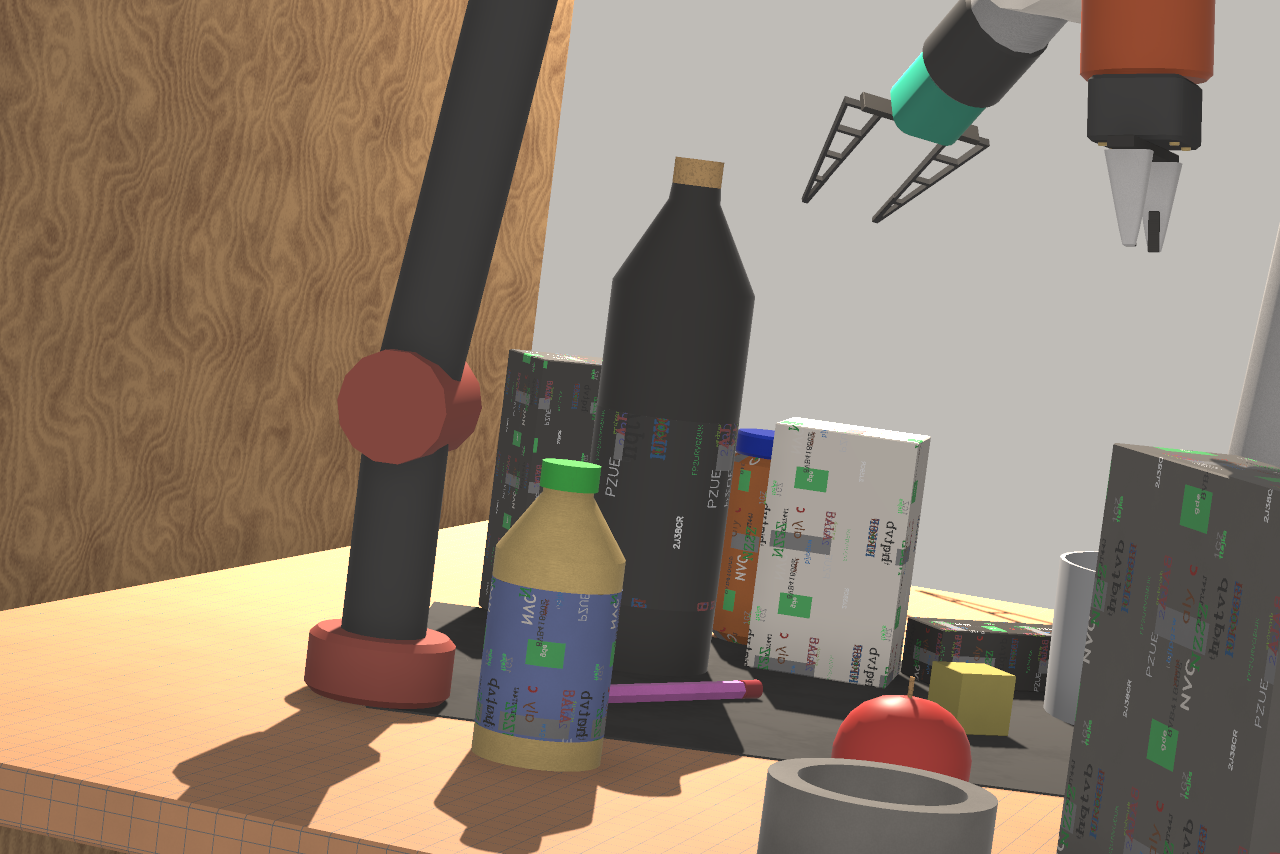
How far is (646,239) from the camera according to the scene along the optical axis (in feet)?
5.972

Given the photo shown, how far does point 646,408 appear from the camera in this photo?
1801 millimetres

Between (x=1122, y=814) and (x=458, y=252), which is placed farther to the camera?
(x=458, y=252)

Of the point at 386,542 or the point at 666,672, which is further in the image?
the point at 666,672

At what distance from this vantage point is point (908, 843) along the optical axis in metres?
1.280

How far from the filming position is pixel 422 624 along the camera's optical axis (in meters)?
1.629

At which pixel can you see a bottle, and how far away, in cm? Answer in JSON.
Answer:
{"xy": [551, 629], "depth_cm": 149.6}

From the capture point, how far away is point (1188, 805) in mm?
1283

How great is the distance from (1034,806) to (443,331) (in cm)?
39.9

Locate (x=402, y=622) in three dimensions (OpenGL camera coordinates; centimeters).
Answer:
(-12.8, -10.5, -161.7)

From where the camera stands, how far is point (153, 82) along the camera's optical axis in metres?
1.839

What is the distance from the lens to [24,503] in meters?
1.768

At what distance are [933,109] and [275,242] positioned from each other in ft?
1.753

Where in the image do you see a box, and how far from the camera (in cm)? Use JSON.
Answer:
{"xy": [837, 551], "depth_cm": 187.1}

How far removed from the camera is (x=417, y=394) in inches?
62.68

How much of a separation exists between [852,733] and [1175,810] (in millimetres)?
210

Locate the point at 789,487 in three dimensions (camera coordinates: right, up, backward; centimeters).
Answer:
(9.3, -3.8, -187.5)

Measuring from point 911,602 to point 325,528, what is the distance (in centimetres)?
45.4

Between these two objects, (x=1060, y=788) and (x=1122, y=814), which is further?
(x=1060, y=788)
